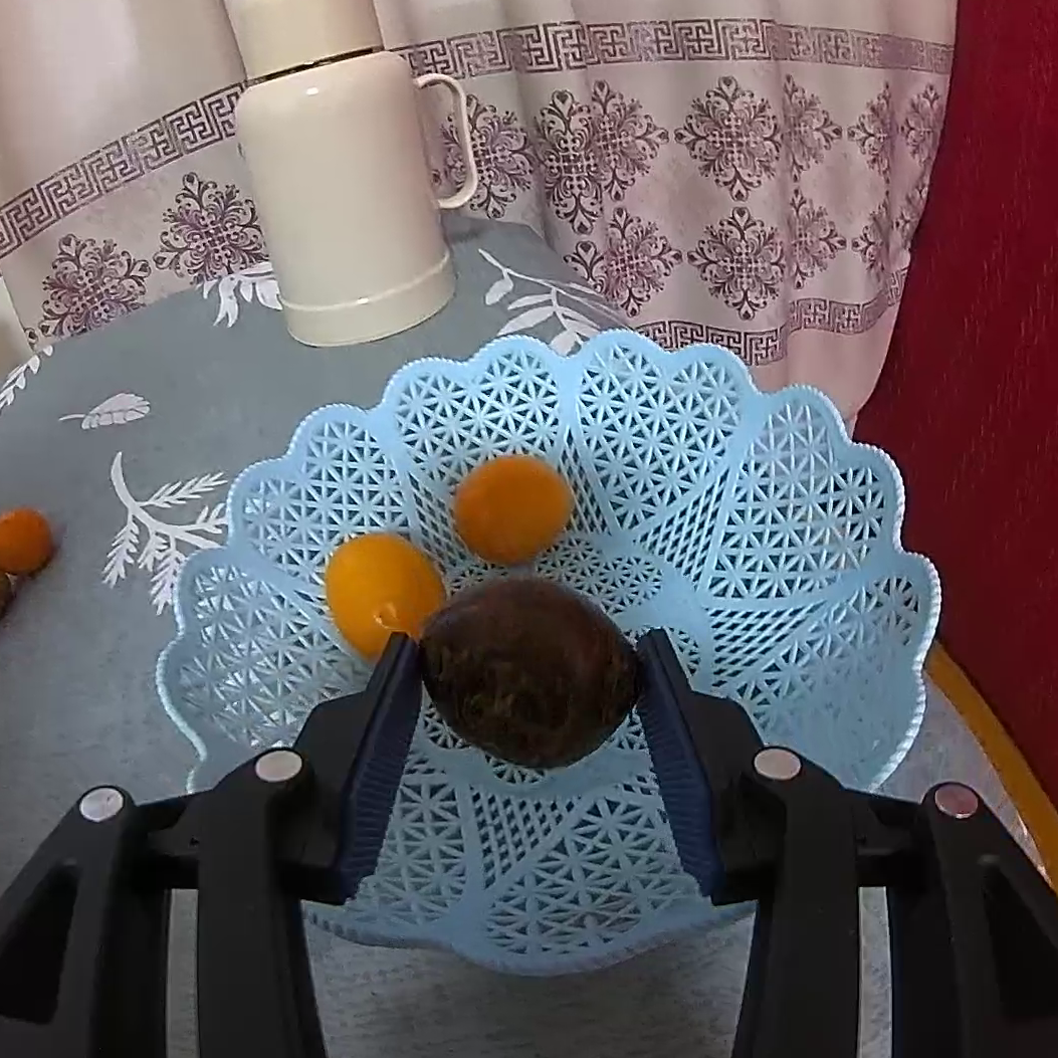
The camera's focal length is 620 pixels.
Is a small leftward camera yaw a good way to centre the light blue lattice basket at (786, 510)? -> No.
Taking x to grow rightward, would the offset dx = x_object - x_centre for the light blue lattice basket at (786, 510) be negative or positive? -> Positive.
